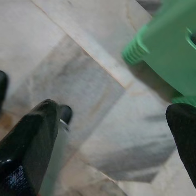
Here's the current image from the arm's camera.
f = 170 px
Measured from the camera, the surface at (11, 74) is 60.5 cm away.
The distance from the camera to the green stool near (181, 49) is 37.2 cm.
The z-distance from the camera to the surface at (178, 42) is 36.1 cm.
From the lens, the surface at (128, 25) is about 64.7 cm away.
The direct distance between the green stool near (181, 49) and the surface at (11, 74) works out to 55.8 cm.
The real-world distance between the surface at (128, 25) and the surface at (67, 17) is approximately 24.0 cm.
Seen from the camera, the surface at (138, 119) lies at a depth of 66.0 cm.
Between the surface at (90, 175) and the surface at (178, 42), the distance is 55.1 cm.
